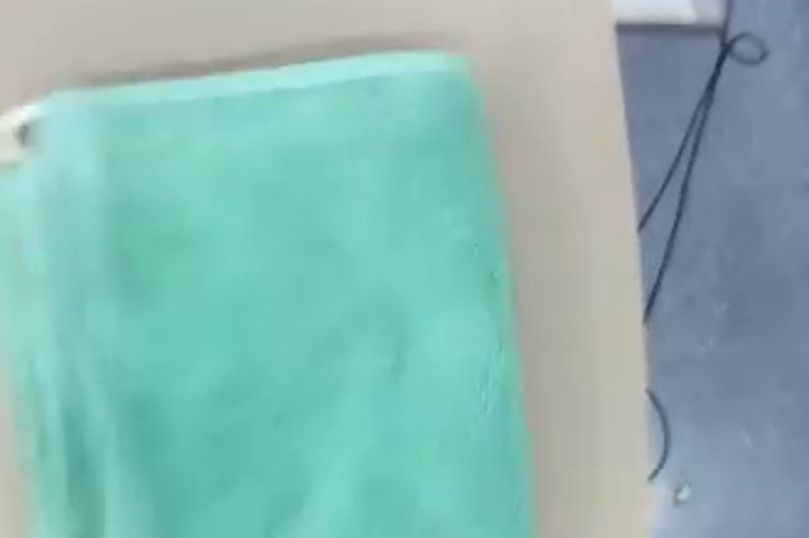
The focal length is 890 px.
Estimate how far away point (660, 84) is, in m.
1.15
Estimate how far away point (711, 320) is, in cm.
117.6
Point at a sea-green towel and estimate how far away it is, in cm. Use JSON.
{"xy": [247, 288], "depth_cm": 27.8}
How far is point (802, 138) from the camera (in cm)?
114.3
